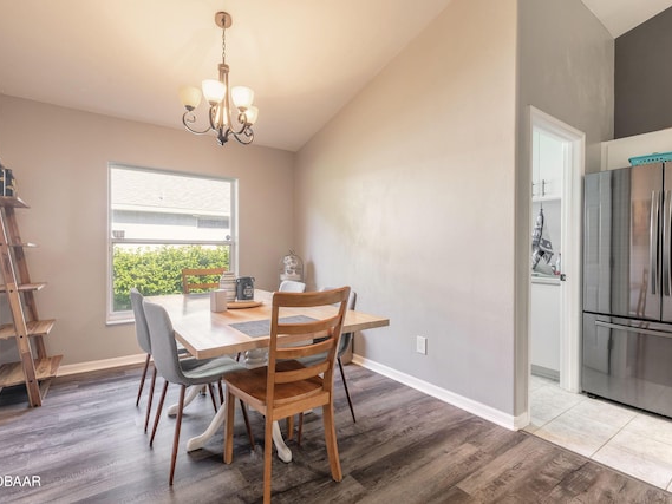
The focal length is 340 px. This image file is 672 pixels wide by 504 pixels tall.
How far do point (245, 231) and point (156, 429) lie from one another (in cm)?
249

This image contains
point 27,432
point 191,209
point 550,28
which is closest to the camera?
point 27,432

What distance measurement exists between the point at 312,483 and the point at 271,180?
3.47 meters

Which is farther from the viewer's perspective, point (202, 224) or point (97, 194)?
point (202, 224)

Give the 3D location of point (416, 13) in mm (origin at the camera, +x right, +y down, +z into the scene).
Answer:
(625, -1871, 2709)

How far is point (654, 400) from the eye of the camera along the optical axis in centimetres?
252

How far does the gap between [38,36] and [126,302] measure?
234 cm

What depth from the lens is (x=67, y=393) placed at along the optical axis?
268 cm

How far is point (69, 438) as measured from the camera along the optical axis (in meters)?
2.08

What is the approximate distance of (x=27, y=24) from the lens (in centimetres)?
228

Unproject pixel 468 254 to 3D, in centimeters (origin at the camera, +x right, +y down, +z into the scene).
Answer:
(97, 2, 255)

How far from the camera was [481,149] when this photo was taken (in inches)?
96.6

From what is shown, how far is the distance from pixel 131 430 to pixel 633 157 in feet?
14.2

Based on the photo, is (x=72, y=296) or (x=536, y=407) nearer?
(x=536, y=407)

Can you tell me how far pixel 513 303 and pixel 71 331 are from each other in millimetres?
3733

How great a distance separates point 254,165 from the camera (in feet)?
13.9

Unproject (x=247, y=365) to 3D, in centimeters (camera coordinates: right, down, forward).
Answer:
(-57, 72, 215)

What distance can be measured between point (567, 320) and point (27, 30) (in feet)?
15.2

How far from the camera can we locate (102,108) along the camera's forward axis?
3160mm

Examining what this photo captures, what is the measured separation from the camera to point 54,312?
9.96 feet

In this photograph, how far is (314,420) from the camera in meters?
2.36

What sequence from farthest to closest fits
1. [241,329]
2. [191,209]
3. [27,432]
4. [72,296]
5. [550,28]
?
[191,209] → [72,296] → [550,28] → [27,432] → [241,329]

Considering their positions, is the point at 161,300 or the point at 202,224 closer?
the point at 161,300
